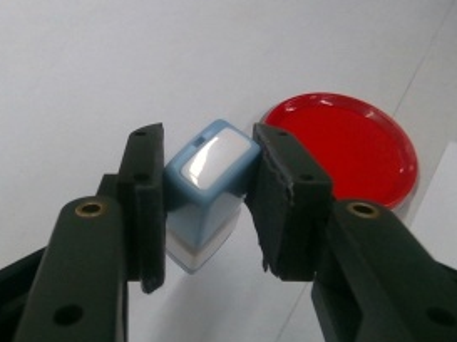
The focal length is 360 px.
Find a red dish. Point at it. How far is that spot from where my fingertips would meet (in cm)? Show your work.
Where the fingertips would meet: at (198, 173), depth ≈ 10.8 cm
Red dish: at (354, 138), depth ≈ 18.3 cm
Forward = object depth − fingertip depth = 18.3 − 10.8 = 7.5 cm
Right of the fingertips ≈ 8.2 cm
Down from the fingertips ≈ -2.1 cm
Straight-line distance = √(forward² + right² + down²) = √(7.5² + 8.2² + (-2.1)²) = 11.3 cm
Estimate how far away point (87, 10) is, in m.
0.262
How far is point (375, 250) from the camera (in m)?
0.064
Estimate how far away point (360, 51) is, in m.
0.240
